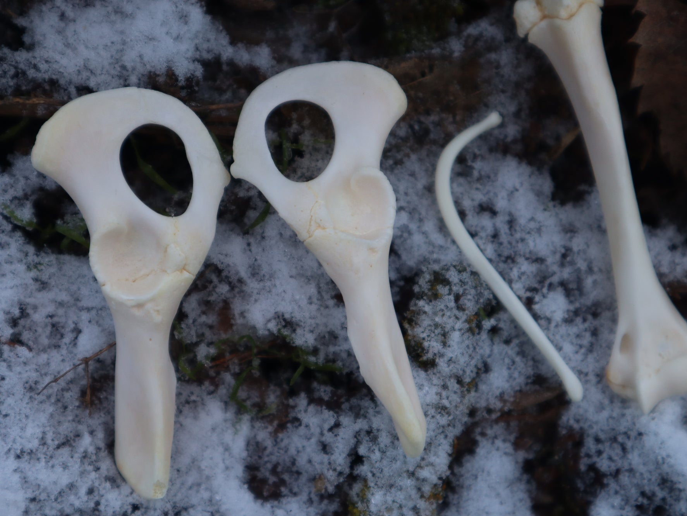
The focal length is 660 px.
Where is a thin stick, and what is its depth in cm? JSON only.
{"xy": [78, 365], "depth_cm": 17.4}
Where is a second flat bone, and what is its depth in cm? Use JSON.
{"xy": [136, 256], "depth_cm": 15.8}
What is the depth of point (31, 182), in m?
0.175
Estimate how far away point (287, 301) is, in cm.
18.3
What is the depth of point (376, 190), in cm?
15.8
